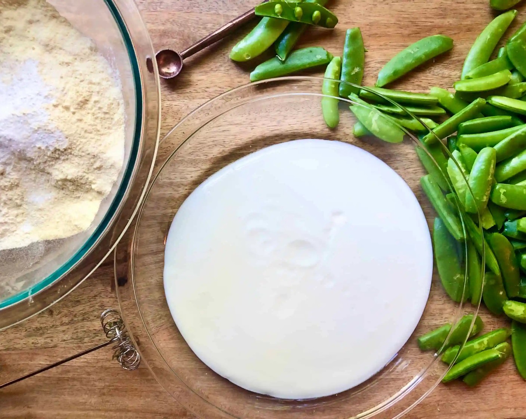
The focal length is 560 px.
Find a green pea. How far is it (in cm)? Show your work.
Position in the image: (413, 57)
Edge pixels: (376, 82), (448, 37)
Apparent size = sqrt((448 - 376)^2 + (82 - 37)^2) = 85 px
Physical size: about 7.2 cm
Distance from the camera = focal length * physical size / apparent size = 560 * 7.2 / 85 = 47.4 cm
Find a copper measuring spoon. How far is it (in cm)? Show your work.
Position in the image: (177, 58)
Edge pixels: (159, 69), (254, 11)
Apparent size = sqrt((254 - 159)^2 + (69 - 11)^2) = 111 px
Physical size: about 9.4 cm
Distance from the camera = focal length * physical size / apparent size = 560 * 9.4 / 111 = 47.4 cm
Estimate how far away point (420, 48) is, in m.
0.479
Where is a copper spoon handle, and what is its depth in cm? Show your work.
Position in the image: (218, 33)
Edge pixels: (181, 56), (254, 11)
Apparent size = sqrt((254 - 181)^2 + (56 - 11)^2) = 86 px
Physical size: about 7.2 cm
Distance from the camera = focal length * physical size / apparent size = 560 * 7.2 / 86 = 46.9 cm
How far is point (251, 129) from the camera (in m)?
0.495
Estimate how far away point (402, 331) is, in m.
0.492
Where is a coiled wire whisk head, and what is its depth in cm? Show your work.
Position in the image: (120, 340)
Edge pixels: (106, 310), (133, 369)
Apparent size = sqrt((133 - 106)^2 + (369 - 310)^2) = 65 px
Physical size: about 5.6 cm
Distance from the camera = focal length * physical size / apparent size = 560 * 5.6 / 65 = 48.2 cm
